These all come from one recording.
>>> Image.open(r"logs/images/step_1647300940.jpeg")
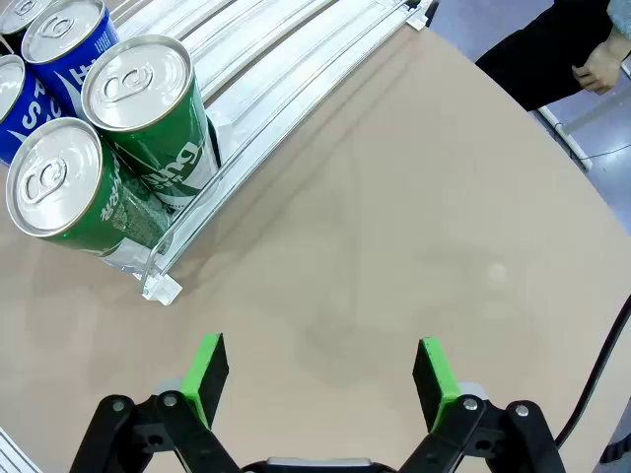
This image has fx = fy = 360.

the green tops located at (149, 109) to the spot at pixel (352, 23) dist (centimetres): 26.5
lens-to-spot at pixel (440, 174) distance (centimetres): 29.4
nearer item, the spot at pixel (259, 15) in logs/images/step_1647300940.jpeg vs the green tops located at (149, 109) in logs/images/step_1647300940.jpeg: green tops located at (149, 109) in logs/images/step_1647300940.jpeg
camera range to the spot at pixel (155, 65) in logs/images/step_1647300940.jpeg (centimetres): 12.9
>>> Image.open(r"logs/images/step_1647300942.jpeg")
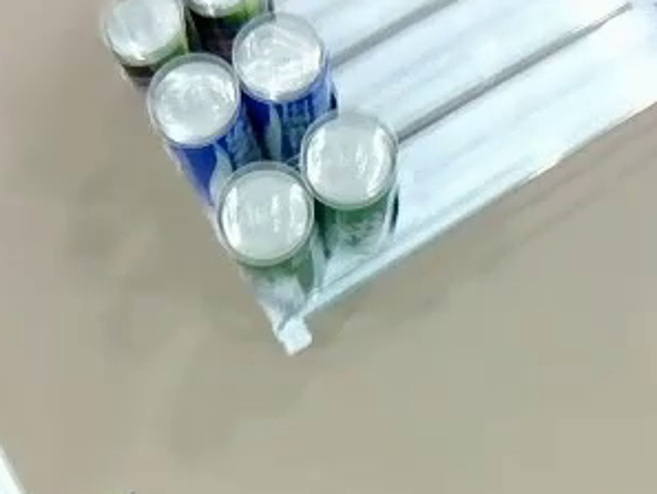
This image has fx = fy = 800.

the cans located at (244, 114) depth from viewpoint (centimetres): 45.9
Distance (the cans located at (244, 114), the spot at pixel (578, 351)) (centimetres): 27.1
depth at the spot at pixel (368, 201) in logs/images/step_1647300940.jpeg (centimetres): 28.0
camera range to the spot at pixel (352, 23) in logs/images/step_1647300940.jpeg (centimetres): 30.4
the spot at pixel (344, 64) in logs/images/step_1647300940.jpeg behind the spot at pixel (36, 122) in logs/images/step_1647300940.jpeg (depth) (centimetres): 15.1
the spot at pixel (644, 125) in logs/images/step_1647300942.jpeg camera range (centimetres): 55.5
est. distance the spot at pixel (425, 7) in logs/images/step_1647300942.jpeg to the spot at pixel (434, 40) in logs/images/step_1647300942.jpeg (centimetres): 3.0
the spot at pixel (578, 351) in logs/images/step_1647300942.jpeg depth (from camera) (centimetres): 52.3
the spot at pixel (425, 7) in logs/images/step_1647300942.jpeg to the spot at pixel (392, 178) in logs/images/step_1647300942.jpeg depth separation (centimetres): 16.8
